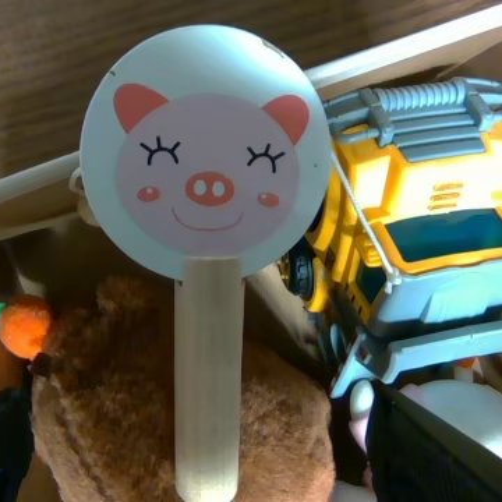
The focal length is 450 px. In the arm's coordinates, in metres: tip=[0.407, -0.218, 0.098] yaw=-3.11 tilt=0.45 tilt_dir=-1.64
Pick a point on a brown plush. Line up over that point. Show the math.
Brown plush: at (103, 388)
Going straight down, the gripper lands at: (188, 408)
Error right in the picture ≈ -0.022 m
Error up in the picture ≈ -0.005 m (measured parallel to the ground, though from here the point appears above the landing spot)
Picture right, in the arm's axes = (cos(yaw), sin(yaw)) = (cos(-3.11), sin(-3.11)) = (-1.000, -0.032)
Picture up, in the arm's axes = (-sin(yaw), cos(yaw)) = (0.032, -1.000)
Move = error right * picture right + error up * picture up = -0.022 * (-1.000, -0.032) + (-0.005) * (0.032, -1.000) = (0.022, 0.006) m
Goal = tip + move = (0.407, -0.218) + (0.022, 0.006) = (0.429, -0.212) m
Distance to move = sqrt(0.022^2 + 0.006^2) = 0.023 m
Already lined up (within 0.02 m)? 0.023 >= 0.02, so no
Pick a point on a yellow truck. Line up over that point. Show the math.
Yellow truck: at (410, 260)
Going straight down, the gripper lands at: (188, 408)
Error right in the picture ≈ 0.058 m
Error up in the picture ≈ 0.032 m
Picture right, in the arm's axes = (cos(yaw), sin(yaw)) = (cos(-3.11), sin(-3.11)) = (-1.000, -0.032)
Picture up, in the arm's axes = (-sin(yaw), cos(yaw)) = (0.032, -1.000)
Move = error right * picture right + error up * picture up = 0.058 * (-1.000, -0.032) + 0.032 * (0.032, -1.000) = (-0.057, -0.034) m
Goal = tip + move = (0.407, -0.218) + (-0.057, -0.034) = (0.350, -0.252) m
Distance to move = sqrt((-0.057)^2 + (-0.034)^2) = 0.066 m
Already lined up (within 0.02 m)? 0.066 >= 0.02, so no
